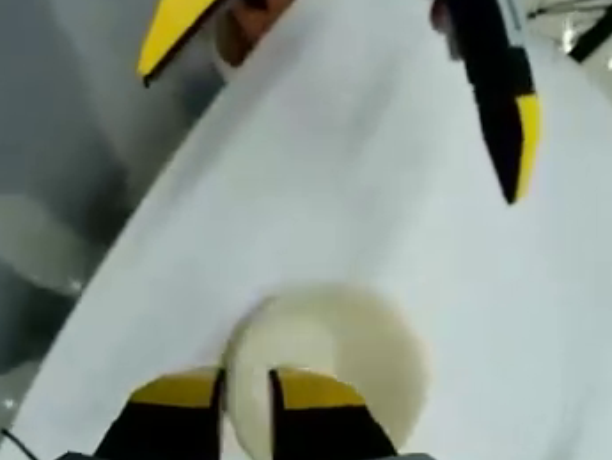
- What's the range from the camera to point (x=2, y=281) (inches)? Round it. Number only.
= 8
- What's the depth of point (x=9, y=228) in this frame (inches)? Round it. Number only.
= 7
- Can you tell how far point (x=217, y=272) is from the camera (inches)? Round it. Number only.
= 9
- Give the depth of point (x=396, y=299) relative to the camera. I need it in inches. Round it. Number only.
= 10
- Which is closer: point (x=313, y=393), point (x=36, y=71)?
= point (x=313, y=393)
